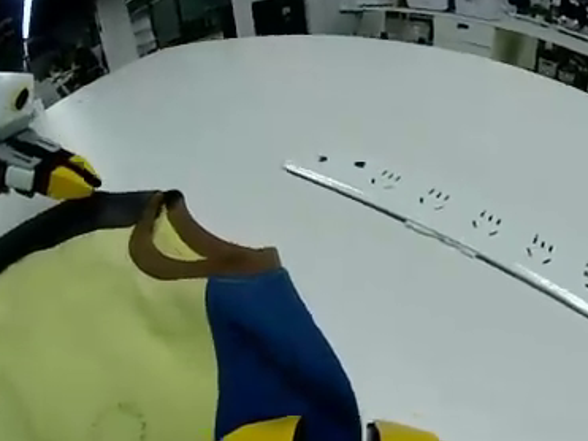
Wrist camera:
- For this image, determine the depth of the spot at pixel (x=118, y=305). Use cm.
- Roughly 18.5 cm.
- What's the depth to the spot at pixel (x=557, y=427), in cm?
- The camera is 9.9 cm from the spot at pixel (x=557, y=427).
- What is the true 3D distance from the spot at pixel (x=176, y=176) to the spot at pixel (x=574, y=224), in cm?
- Roughly 36.1 cm in a straight line.
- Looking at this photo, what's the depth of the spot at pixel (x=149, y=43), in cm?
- 478.3 cm from the camera.
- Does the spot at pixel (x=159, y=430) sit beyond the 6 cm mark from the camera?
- yes
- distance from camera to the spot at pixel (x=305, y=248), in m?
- I'd estimate 0.218 m.
